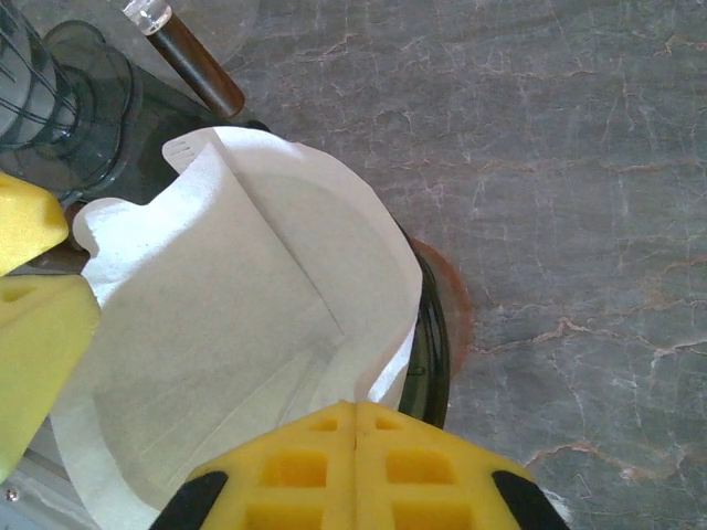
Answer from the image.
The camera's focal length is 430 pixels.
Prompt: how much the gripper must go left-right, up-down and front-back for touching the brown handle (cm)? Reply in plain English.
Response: To get to the brown handle: 9.3 cm to the left, 6.8 cm up and 19.7 cm forward.

